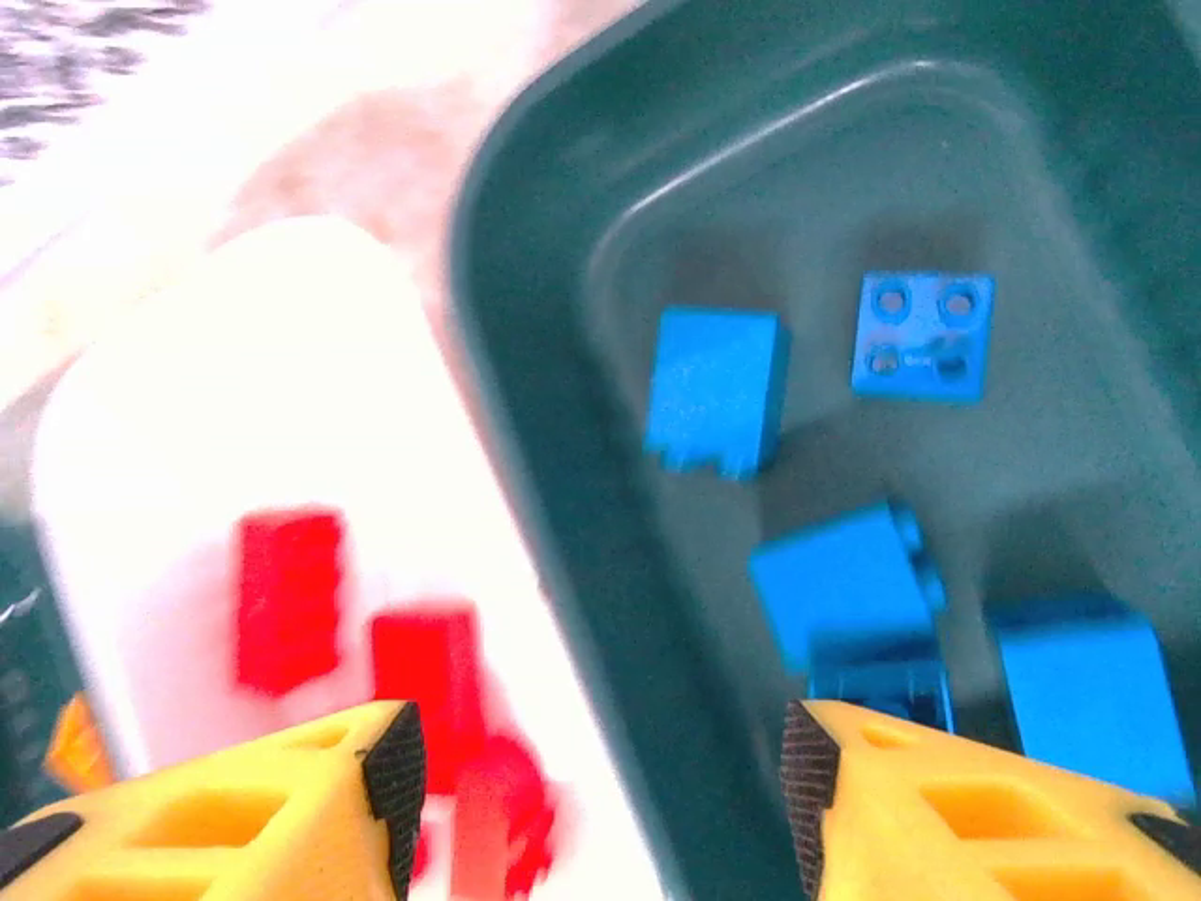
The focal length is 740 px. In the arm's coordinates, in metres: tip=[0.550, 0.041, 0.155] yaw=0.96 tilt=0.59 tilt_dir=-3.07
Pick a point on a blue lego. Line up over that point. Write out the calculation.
Blue lego: at (719, 357)
Where the gripper would land: (762, 590)
Offset right in the picture ≈ -0.011 m
Offset up in the picture ≈ 0.062 m
Picture right, in the arm's axes = (cos(yaw), sin(yaw)) = (cos(0.96), sin(0.96)) = (0.574, 0.819)
Picture up, in the arm's axes = (-sin(yaw), cos(yaw)) = (-0.819, 0.574)
Move = offset right * picture right + offset up * picture up = -0.011 * (0.574, 0.819) + 0.062 * (-0.819, 0.574) = (-0.057, 0.027) m
New position = tip + move = (0.550, 0.041) + (-0.057, 0.027) = (0.493, 0.068) m
Distance to move = sqrt((-0.057)^2 + 0.027^2) = 0.063 m
Lined up to begin with (within 0.02 m)? 0.063 >= 0.02, so no
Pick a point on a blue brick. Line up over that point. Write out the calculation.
Blue brick: at (849, 586)
Where the gripper would land: (762, 590)
Offset right in the picture ≈ 0.021 m
Offset up in the picture ≈ 0.003 m
Picture right, in the arm's axes = (cos(yaw), sin(yaw)) = (cos(0.96), sin(0.96)) = (0.574, 0.819)
Picture up, in the arm's axes = (-sin(yaw), cos(yaw)) = (-0.819, 0.574)
Move = offset right * picture right + offset up * picture up = 0.021 * (0.574, 0.819) + 0.003 * (-0.819, 0.574) = (0.010, 0.019) m
New position = tip + move = (0.550, 0.041) + (0.010, 0.019) = (0.560, 0.060) m
Distance to move = sqrt(0.010^2 + 0.019^2) = 0.021 m
Lined up to begin with (within 0.02 m)? 0.021 >= 0.02, so no
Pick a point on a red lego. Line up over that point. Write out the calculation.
Red lego: at (289, 549)
Where the gripper would land: (762, 590)
Offset right in the picture ≈ -0.165 m
Offset up in the picture ≈ 0.003 m
Picture right, in the arm's axes = (cos(yaw), sin(yaw)) = (cos(0.96), sin(0.96)) = (0.574, 0.819)
Picture up, in the arm's axes = (-sin(yaw), cos(yaw)) = (-0.819, 0.574)
Move = offset right * picture right + offset up * picture up = -0.165 * (0.574, 0.819) + 0.003 * (-0.819, 0.574) = (-0.097, -0.133) m
New position = tip + move = (0.550, 0.041) + (-0.097, -0.133) = (0.453, -0.092) m
Distance to move = sqrt((-0.097)^2 + (-0.133)^2) = 0.165 m
Lined up to begin with (within 0.02 m)? 0.165 >= 0.02, so no
